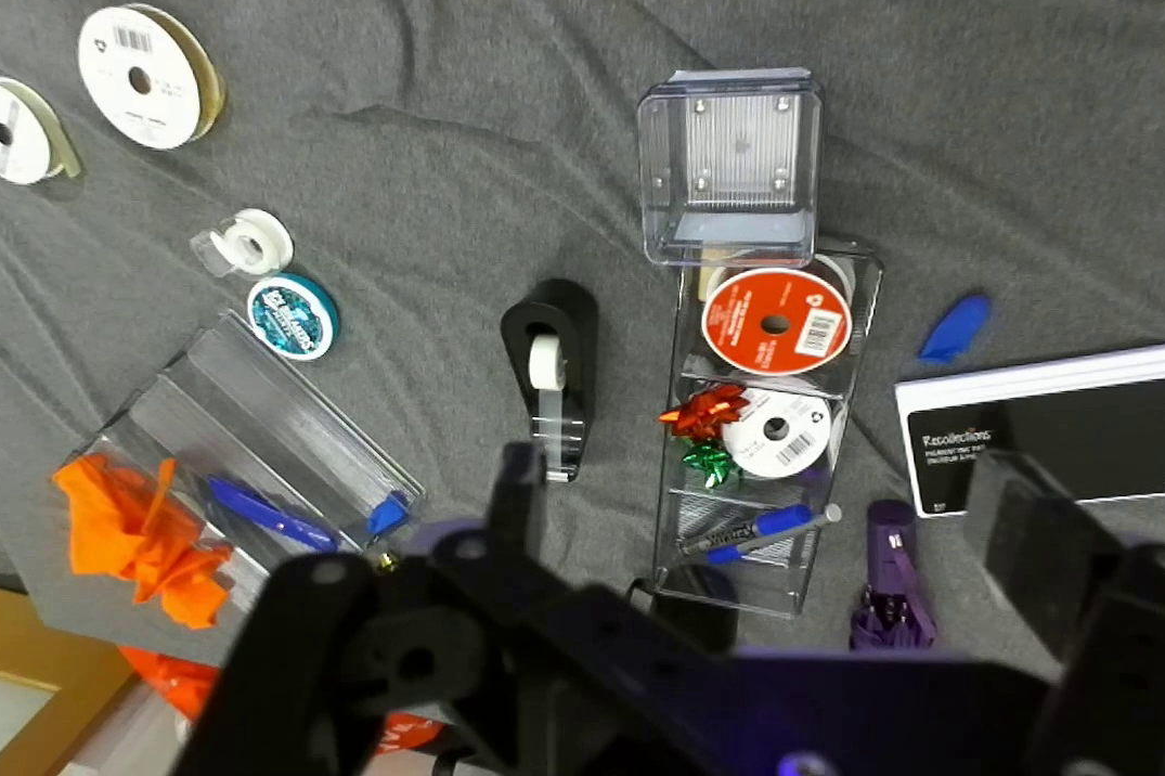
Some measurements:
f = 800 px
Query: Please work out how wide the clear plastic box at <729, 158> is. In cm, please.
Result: Maybe 11.4 cm.
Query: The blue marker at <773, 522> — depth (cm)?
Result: Estimated at 65.0 cm.
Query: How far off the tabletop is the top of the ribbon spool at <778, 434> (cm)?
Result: It reaches 3.8 cm.
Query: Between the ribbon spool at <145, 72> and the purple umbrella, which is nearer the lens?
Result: That's the ribbon spool.
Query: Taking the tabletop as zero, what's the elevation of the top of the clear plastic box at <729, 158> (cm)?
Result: Its top is 6.1 cm up.
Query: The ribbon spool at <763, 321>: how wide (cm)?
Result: About 10.1 cm, judging by the image.
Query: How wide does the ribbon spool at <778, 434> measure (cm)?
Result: About 8.4 cm across.
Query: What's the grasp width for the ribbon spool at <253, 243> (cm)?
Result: 5.0 cm, roughly.
